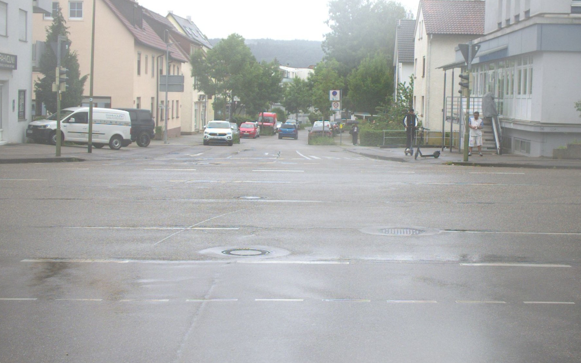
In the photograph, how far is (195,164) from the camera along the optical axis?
3394cm

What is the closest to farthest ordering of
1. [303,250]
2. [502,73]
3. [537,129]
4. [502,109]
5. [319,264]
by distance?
[319,264] < [303,250] < [537,129] < [502,109] < [502,73]

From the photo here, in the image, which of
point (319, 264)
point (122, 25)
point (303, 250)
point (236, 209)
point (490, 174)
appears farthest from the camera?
point (122, 25)

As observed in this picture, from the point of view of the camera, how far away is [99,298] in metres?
12.1

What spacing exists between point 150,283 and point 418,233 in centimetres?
652

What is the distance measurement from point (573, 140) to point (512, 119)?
24.3 ft

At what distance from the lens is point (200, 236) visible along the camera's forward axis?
17.7 meters

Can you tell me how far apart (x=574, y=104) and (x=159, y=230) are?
81.0 feet

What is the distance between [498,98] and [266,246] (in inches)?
1262

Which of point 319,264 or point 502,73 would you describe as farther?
point 502,73

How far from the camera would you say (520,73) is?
154ft

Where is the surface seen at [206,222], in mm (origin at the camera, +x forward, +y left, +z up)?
(19388, 1462, -701)

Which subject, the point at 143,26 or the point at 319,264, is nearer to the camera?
the point at 319,264

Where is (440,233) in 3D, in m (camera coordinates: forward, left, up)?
(18.33, -2.46, -0.85)

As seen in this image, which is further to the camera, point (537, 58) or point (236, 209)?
point (537, 58)

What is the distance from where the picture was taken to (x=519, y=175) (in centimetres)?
3016

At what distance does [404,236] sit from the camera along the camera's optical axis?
18.2 metres

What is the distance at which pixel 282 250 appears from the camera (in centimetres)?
1625

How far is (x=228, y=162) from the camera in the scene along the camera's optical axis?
35.7 meters

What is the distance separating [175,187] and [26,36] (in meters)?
24.3

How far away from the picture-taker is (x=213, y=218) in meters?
19.9

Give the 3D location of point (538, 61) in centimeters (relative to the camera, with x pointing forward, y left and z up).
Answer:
(4272, -952, 457)

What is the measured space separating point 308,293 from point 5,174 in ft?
58.6
